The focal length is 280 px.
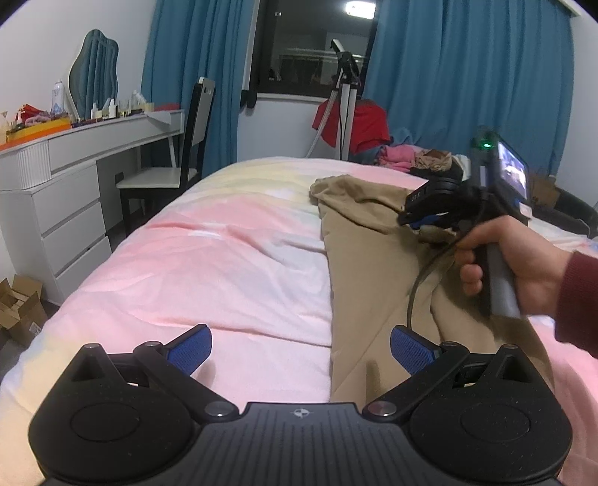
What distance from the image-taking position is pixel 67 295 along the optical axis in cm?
78.1

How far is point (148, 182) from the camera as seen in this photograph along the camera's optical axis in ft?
3.99

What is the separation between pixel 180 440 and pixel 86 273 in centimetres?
120.9

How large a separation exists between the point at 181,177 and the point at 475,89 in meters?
1.82

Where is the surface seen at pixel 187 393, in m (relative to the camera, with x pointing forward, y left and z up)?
(0.066, 0.032, -0.036)

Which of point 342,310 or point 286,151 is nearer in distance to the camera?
point 342,310

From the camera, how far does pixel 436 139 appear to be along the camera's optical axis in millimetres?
1499

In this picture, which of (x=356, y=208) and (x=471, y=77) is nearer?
(x=356, y=208)

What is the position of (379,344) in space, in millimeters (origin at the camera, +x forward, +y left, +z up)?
(205, -60, -63)

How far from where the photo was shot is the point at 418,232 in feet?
1.15

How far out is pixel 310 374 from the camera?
18.0 centimetres

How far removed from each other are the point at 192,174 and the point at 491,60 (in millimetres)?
1997

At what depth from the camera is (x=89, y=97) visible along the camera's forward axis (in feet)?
3.02

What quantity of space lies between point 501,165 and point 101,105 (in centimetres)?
172.7

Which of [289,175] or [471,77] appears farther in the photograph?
[471,77]

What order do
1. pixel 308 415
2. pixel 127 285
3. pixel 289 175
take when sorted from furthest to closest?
pixel 289 175 > pixel 127 285 > pixel 308 415

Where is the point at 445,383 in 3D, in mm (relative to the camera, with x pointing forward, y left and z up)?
(72, -44, -37)

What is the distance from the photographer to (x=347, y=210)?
400mm

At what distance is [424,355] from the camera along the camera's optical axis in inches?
4.05

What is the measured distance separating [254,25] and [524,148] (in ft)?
6.58

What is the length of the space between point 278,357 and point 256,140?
1720 millimetres

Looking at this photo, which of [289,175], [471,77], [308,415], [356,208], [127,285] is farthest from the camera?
[471,77]

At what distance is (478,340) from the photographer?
20.8 centimetres
